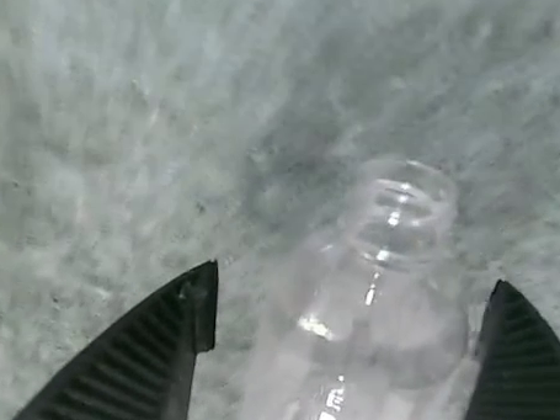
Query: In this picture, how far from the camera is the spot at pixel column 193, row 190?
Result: about 129 mm
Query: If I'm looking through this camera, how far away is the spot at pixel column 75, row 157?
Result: about 127 mm
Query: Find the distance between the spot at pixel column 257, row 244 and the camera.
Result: about 135 mm
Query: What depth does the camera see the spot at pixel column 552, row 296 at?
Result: about 137 mm
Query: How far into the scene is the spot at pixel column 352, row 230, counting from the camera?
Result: about 132 mm
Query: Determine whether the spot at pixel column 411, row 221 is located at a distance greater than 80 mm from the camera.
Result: yes
